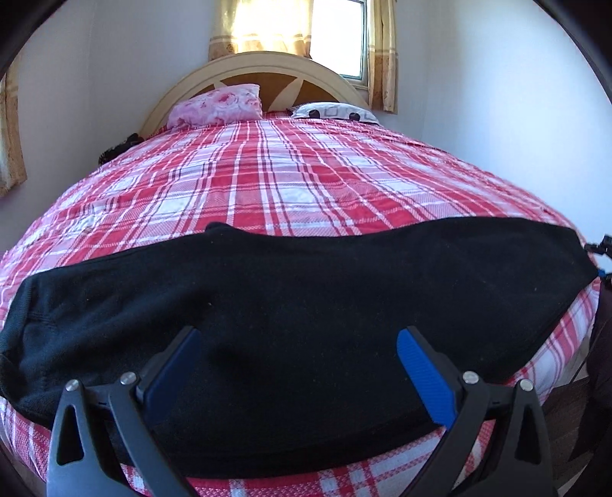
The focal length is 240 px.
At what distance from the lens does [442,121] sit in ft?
5.170

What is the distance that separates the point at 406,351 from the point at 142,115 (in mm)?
2076

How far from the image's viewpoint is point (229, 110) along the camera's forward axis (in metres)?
1.020

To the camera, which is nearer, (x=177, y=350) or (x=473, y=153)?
(x=177, y=350)

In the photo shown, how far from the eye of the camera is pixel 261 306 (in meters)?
0.131

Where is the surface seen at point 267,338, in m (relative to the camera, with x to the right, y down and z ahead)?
(-0.017, 0.041, 0.117)

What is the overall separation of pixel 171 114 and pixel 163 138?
346 millimetres

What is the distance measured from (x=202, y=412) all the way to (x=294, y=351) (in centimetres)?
5.6

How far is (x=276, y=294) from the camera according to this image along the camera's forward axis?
0.137 meters

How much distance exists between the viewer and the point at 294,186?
1.043 feet

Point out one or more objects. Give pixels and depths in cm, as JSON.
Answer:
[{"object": "red plaid sheet", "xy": [267, 183], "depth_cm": 32.4}, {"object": "arched headboard", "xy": [249, 64], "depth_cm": 121.5}, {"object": "pink pillow", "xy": [217, 104], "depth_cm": 100.9}, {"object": "white patterned pillow", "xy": [337, 112], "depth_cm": 127.1}]

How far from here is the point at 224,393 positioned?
0.093 m

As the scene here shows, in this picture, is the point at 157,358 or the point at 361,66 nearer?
the point at 157,358

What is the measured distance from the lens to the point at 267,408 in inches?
3.55

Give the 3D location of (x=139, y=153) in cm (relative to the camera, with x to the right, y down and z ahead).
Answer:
(-57.5, -38.8, 63.4)

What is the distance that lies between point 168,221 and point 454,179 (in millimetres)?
536

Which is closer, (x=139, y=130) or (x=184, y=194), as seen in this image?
(x=184, y=194)

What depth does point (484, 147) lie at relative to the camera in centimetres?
124.2
